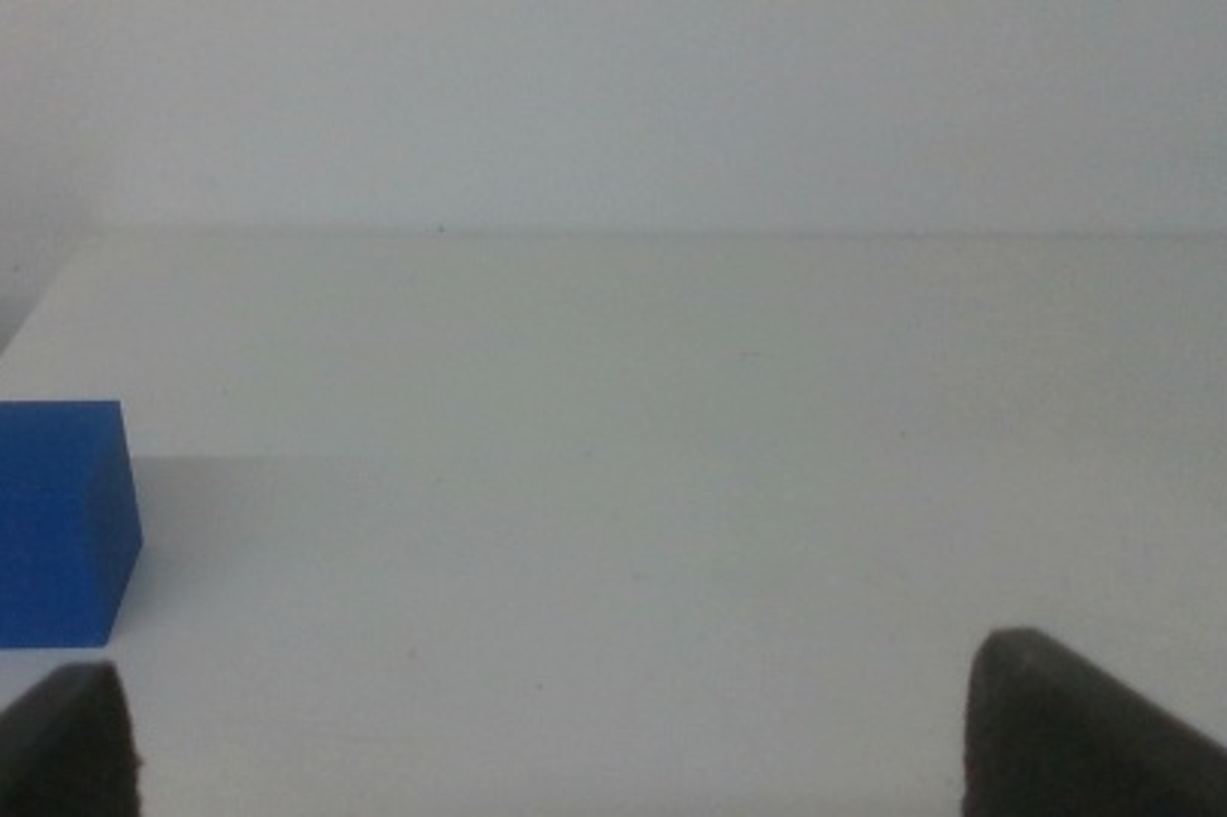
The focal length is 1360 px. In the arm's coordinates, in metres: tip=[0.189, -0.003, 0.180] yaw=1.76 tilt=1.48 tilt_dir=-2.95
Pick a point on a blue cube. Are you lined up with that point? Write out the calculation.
Blue cube: pixel (13, 526)
Going straight down, the gripper lands: below the image
Gap right in the image ≈ -0.138 m
Gap up in the image ≈ 0.218 m
Image right, in the arm's axes = (cos(yaw), sin(yaw)) = (cos(1.76), sin(1.76)) = (-0.188, 0.982)
Image up, in the arm's axes = (-sin(yaw), cos(yaw)) = (-0.982, -0.188)
Move = gap right * image right + gap up * image up = -0.138 * (-0.188, 0.982) + 0.218 * (-0.982, -0.188) = (-0.188, -0.176) m
Goal = tip + move = (0.189, -0.003) + (-0.188, -0.176) = (0.001, -0.179) m
Length of the move = sqrt((-0.188)^2 + (-0.176)^2) = 0.258 m
Lined up (within 0.02 m)? 0.258 >= 0.02, so no
